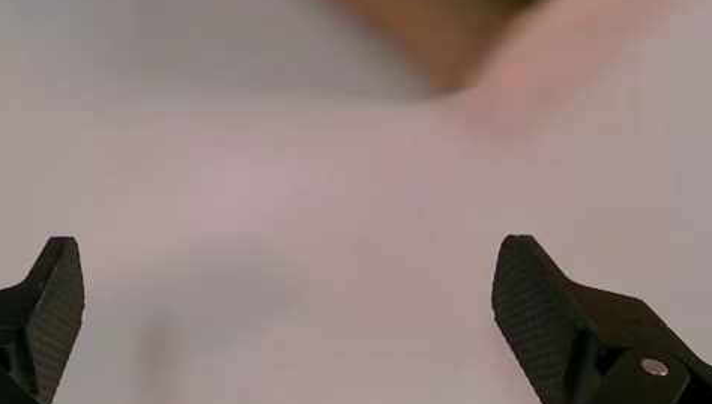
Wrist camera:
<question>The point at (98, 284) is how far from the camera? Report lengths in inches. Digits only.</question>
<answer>7.7</answer>
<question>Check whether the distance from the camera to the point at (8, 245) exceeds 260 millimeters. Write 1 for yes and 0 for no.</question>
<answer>0</answer>
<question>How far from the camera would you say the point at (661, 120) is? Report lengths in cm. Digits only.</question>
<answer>20.9</answer>
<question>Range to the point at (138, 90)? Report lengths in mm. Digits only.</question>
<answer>207</answer>
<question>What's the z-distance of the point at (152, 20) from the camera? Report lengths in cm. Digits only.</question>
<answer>21.2</answer>
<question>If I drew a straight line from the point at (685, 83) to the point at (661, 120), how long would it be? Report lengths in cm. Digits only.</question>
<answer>1.4</answer>
